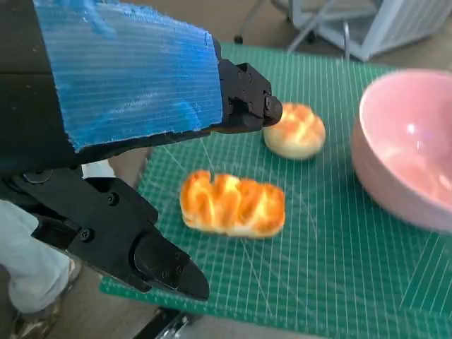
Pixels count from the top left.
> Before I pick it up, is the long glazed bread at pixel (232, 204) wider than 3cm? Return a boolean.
true
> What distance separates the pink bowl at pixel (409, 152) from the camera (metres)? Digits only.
0.342
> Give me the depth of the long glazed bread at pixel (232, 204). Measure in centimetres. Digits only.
27.1
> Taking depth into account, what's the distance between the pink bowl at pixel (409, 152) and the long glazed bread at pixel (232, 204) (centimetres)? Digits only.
24.1
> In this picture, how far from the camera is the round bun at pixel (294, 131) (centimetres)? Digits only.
32.7
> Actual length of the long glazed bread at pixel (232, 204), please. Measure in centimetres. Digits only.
10.6
